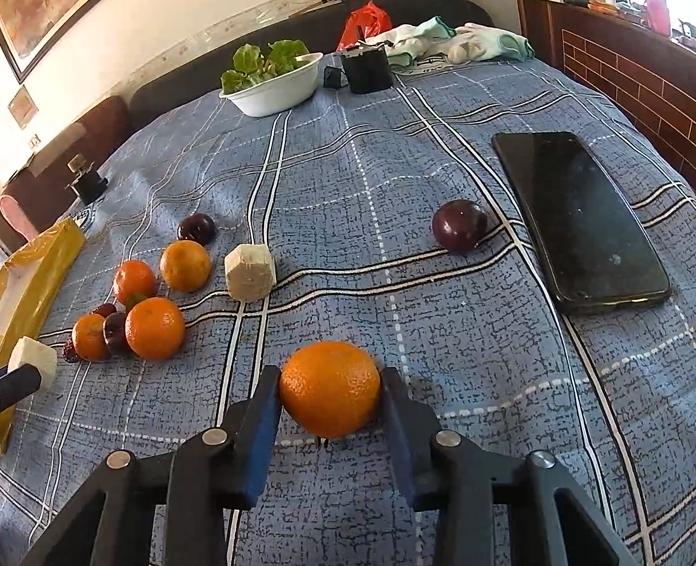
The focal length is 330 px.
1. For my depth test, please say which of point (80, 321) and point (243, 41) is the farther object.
point (243, 41)
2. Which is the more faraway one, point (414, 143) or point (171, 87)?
point (171, 87)
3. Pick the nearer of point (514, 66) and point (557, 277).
point (557, 277)
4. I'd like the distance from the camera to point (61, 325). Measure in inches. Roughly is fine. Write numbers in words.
nine inches
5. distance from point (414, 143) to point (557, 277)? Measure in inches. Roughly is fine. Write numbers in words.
six inches
